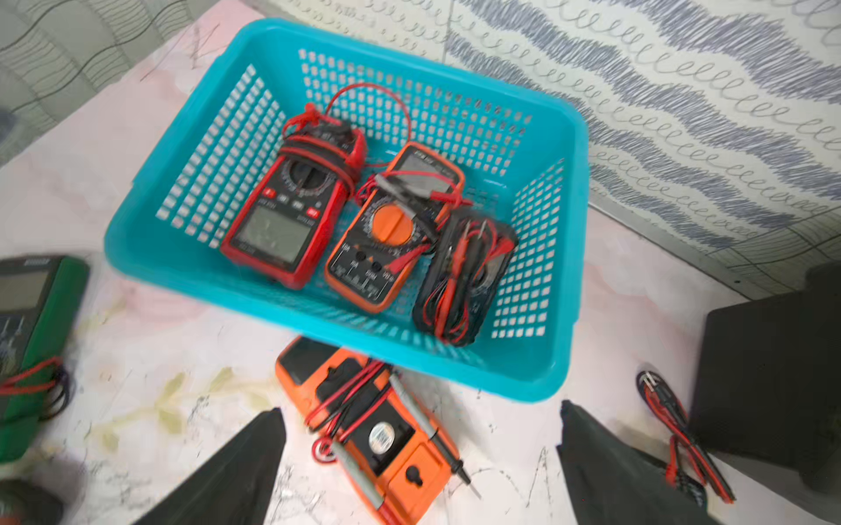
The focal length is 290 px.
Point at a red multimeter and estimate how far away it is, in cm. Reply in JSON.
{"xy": [278, 236], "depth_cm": 27.9}
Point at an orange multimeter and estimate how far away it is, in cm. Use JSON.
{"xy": [372, 261], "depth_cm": 29.2}
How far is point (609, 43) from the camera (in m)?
0.271
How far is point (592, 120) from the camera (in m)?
0.333
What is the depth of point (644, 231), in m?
0.387
